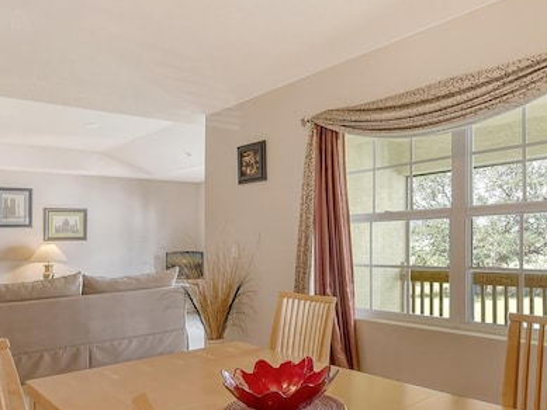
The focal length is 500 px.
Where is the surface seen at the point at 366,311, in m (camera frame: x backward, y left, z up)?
(-3.17, -0.60, -0.69)

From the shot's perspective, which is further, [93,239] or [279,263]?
[93,239]

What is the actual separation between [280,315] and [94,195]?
6.22 m

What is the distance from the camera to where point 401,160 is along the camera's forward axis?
10.1 feet

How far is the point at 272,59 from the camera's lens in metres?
3.26

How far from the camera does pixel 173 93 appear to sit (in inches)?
157

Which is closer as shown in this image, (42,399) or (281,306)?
(42,399)

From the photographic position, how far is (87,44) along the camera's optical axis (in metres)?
3.03

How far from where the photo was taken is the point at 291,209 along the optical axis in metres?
3.61

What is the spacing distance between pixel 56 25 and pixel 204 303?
2.16 metres

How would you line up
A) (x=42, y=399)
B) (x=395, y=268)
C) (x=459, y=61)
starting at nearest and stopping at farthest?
(x=42, y=399), (x=459, y=61), (x=395, y=268)

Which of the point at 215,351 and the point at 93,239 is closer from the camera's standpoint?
the point at 215,351

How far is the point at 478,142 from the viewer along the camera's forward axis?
2.68m

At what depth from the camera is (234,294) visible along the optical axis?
3.98m

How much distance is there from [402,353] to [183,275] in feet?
19.1

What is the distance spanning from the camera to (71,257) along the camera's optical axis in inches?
298

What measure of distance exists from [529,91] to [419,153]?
2.78ft

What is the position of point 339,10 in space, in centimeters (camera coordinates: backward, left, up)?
(-257, -33, 97)

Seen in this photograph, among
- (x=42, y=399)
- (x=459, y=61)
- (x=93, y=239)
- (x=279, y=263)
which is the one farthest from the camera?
(x=93, y=239)

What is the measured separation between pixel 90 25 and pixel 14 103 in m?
2.66

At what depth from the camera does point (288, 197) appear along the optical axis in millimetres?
3642

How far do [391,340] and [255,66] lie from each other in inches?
77.1

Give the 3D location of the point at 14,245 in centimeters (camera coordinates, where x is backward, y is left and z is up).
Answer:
(-717, 358, -57)
